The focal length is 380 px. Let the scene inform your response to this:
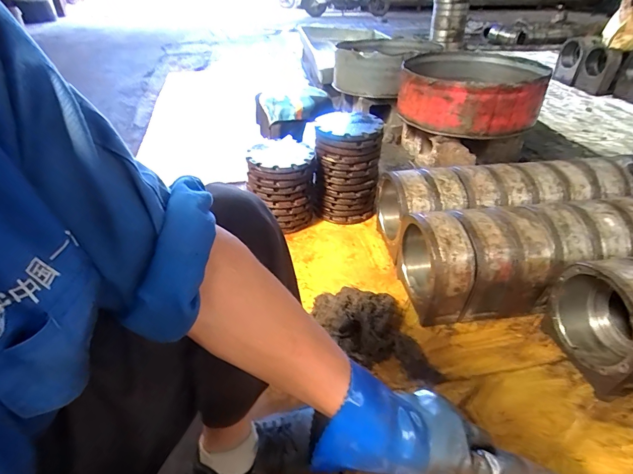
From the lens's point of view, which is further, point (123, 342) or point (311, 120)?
point (311, 120)

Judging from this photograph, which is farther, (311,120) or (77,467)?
(311,120)

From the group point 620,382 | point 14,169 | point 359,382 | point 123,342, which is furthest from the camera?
point 620,382

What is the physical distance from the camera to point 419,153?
1615 mm

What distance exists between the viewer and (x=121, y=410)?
351mm

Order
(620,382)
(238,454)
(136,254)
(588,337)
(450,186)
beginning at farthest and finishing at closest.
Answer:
(450,186) → (588,337) → (620,382) → (238,454) → (136,254)

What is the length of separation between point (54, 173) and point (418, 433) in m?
0.395

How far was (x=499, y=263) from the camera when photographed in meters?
0.829

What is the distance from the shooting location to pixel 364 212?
128.4cm

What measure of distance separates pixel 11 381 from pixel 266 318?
17.5 cm

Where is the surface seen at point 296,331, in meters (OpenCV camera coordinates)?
(-0.019, 0.088, 0.349)

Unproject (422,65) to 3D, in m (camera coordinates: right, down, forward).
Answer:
(0.486, -0.782, 1.719)

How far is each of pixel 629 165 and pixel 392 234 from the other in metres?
0.669

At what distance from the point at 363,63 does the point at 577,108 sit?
4.359 ft

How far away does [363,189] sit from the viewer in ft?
4.006

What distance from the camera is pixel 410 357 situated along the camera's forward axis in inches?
32.88

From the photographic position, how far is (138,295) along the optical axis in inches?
10.83

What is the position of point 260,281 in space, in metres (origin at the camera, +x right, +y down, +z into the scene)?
(-0.051, 0.040, 0.340)

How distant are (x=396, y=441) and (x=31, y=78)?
41.9 cm

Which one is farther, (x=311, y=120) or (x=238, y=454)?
(x=311, y=120)

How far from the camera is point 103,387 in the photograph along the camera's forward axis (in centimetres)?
34.6

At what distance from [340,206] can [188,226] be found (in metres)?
0.979

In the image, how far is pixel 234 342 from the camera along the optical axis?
330 mm
